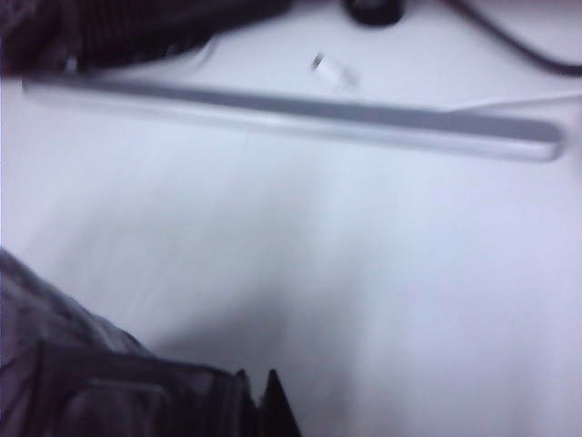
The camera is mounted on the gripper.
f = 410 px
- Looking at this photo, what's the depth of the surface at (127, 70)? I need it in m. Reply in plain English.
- 0.262 meters.
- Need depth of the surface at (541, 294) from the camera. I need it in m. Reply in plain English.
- Its depth is about 0.150 meters.
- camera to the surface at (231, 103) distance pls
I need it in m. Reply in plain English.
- I'd say 0.231 meters.
